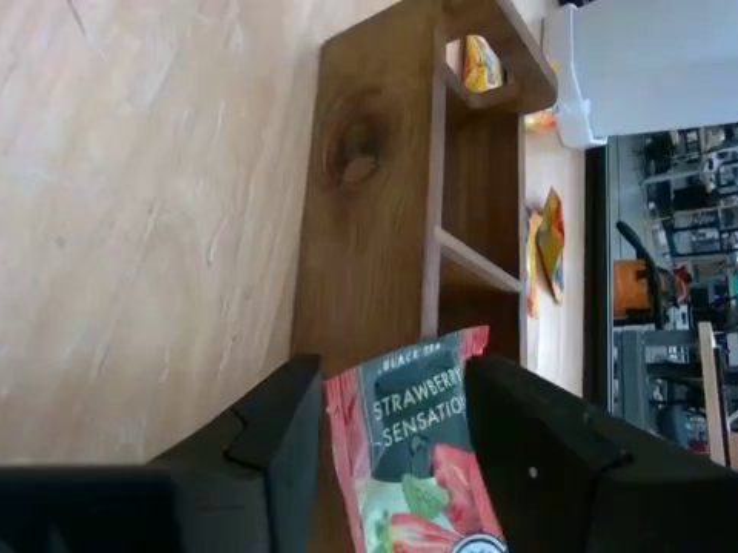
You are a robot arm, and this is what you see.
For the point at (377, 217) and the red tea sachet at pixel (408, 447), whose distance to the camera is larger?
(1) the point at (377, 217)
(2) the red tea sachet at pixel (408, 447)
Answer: 1
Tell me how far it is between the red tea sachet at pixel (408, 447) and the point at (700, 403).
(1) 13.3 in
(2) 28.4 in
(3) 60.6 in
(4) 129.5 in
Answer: 4
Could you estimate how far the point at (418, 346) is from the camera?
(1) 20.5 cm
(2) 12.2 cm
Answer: 2
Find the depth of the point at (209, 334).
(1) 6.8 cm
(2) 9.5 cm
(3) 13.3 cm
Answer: 3
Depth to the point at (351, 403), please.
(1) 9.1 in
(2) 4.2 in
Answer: 2
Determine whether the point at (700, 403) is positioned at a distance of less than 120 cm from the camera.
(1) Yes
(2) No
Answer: 2
